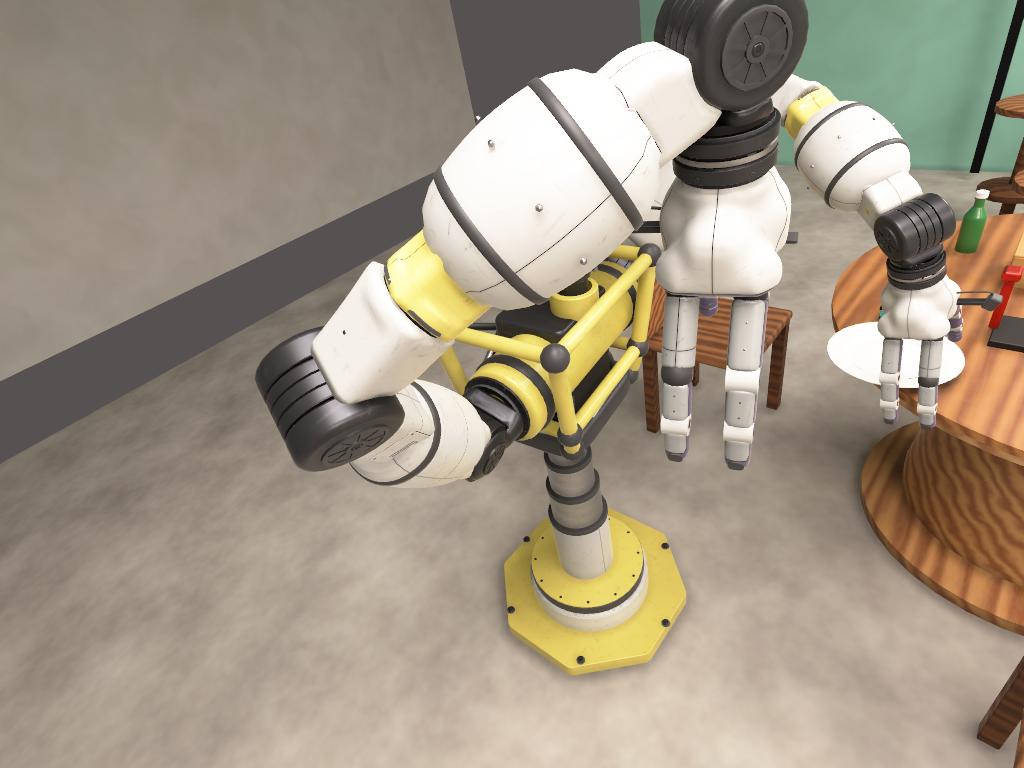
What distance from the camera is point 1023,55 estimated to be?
3.398 metres

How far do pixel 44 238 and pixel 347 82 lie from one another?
2.898m

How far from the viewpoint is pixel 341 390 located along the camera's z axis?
0.520m

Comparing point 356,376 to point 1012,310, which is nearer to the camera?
point 356,376

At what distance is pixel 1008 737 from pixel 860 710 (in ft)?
1.006

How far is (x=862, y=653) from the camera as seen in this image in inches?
61.27

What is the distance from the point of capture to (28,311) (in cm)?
410.2

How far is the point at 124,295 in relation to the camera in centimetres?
452.2

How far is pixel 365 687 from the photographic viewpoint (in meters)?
1.744

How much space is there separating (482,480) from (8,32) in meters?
4.295

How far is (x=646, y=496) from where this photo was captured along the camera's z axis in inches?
84.06

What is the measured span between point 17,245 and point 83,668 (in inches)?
133.65

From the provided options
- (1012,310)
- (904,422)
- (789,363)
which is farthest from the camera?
(789,363)

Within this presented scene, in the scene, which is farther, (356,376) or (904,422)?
(904,422)

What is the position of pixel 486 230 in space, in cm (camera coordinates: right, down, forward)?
(-1.9, -11.3, 41.6)

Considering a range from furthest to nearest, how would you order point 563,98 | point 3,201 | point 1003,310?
point 3,201, point 1003,310, point 563,98

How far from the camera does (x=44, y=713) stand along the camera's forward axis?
6.168 ft

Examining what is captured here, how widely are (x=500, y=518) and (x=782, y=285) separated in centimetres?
210.5

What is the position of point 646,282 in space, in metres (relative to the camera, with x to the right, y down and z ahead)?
(0.308, -0.232, 1.298)

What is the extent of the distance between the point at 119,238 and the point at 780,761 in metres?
5.188

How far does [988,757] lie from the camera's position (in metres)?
1.325

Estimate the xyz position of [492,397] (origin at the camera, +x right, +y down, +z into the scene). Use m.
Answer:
(-0.038, 0.026, 1.111)
